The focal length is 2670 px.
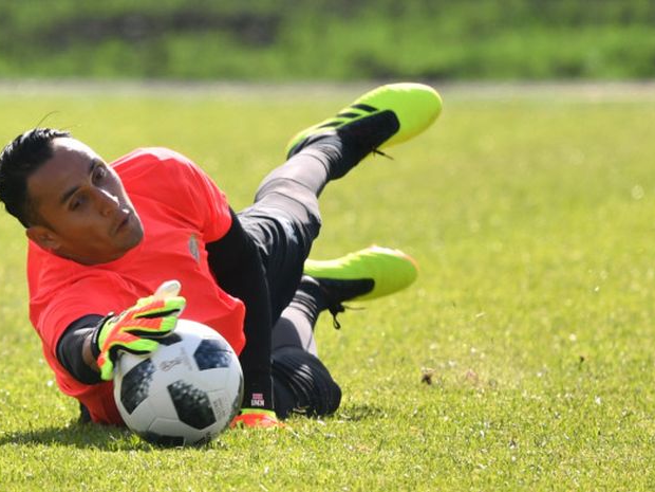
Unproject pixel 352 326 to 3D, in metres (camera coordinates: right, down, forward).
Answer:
(0.19, 0.62, 20.77)

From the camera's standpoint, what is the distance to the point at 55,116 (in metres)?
57.1

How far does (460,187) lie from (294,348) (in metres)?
21.8

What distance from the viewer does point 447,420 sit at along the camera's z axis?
1395cm

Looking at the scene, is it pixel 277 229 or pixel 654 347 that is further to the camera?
pixel 654 347

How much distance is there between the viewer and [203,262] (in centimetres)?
1380

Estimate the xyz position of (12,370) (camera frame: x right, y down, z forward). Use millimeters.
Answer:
(-2089, 826, 17701)

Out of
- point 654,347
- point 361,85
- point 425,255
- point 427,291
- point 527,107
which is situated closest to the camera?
point 654,347

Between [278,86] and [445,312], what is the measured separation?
5466 centimetres

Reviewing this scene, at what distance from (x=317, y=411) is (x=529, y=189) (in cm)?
2213

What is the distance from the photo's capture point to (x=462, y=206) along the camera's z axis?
3425 cm

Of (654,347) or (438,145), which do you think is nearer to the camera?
(654,347)

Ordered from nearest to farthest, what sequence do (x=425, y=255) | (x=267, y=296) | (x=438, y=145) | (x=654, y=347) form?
(x=267, y=296) < (x=654, y=347) < (x=425, y=255) < (x=438, y=145)

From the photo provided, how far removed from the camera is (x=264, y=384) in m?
13.9

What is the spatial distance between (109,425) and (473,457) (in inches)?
92.3

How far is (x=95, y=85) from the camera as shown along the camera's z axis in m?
76.2

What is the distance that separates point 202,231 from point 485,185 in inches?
938

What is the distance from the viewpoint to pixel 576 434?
13.3 m

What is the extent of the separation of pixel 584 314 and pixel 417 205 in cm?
1391

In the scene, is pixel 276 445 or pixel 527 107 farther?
pixel 527 107

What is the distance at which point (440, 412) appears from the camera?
14524 mm

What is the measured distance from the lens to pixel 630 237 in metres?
28.6

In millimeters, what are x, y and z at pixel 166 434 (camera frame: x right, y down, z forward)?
(-737, 860, 12226)
